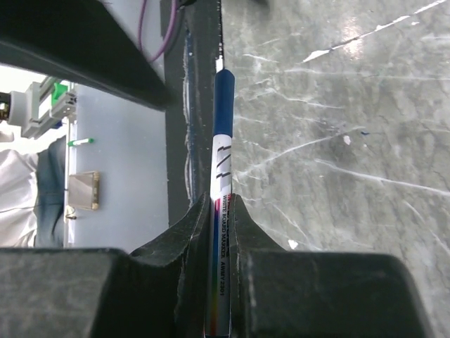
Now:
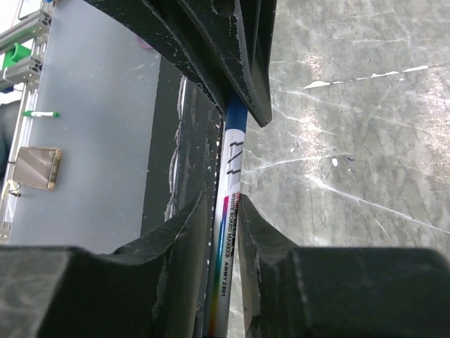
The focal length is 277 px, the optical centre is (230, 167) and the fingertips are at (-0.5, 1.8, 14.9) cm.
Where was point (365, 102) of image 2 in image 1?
[373, 62]
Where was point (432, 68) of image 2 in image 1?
out of view
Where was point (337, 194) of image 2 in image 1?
[354, 177]
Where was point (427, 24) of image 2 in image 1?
out of view
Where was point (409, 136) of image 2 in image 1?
[433, 91]
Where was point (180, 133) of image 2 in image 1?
[190, 137]
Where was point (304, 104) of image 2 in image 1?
[304, 81]
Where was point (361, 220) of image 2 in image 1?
[387, 203]
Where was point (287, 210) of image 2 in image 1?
[303, 202]
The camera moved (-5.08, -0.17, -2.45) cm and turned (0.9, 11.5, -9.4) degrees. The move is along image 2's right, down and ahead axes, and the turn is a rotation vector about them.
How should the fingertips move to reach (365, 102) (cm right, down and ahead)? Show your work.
Same point in image 1: (373, 62)
Lens distortion: small
Corrected for the turn = (373, 62) rotated by (-0.9, -11.5, 9.4) degrees = (321, 93)
Shift in x = 321 - 365 = -44 px
Pixels from centre = 321 - 230 = 91 px
Depth = (focal length · move right - pixels from centre · move ahead) / shift = (277 · (-5.08) - 91 · (-2.45)) / (-44) = (-1407.16 - (-222.95)) / (-44) = -1184.21 / (-44) = 26.9 cm
Right of the camera ≈ 13.3 cm
Down from the camera ≈ -6.4 cm
From the fingertips = (right, down, depth) - fingertips = (13.3, -6.4, 26.9) - (-0.5, 1.8, 14.9) = (13.8, -8.2, 12.0) cm
Between the fingers? no
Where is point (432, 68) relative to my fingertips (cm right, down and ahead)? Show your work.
Same point in image 1: out of view, so can't triangulate
Depth by eye ≈ 24.5 cm
Right of the camera ≈ 18.1 cm
Down from the camera ≈ -8.9 cm
From the fingertips = (right, down, depth) - fingertips = (18.1, -8.9, 24.5) - (-0.5, 1.8, 14.9) = (18.6, -10.7, 9.6) cm
Between the fingers? no
